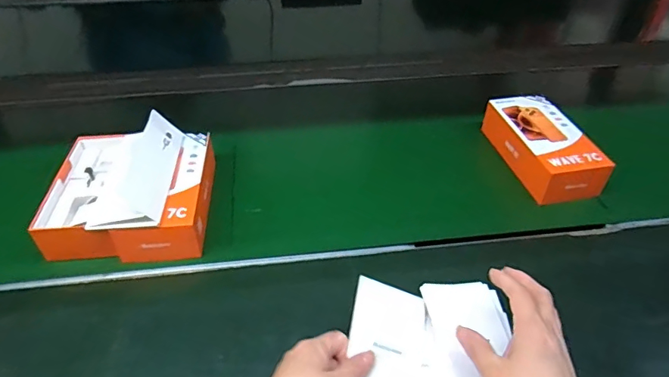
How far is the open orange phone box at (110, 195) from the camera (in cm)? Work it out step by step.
Opposite edges: (31, 220), (207, 220)
Physical size ≈ 22.2 cm
Apparent size = 207 − 31 = 176 px
Focal length ≈ 460 px
Depth = focal length × physical size ÷ apparent size = 460 × 22.2 ÷ 176 = 58.0 cm
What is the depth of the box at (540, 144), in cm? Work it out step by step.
Opposite edges: (491, 99), (591, 198)
Physical size ≈ 20.4 cm
Apparent size = √((591 − 491)² + (198 − 99)²) = 141 px
Depth = focal length × physical size ÷ apparent size = 460 × 20.4 ÷ 141 = 66.6 cm
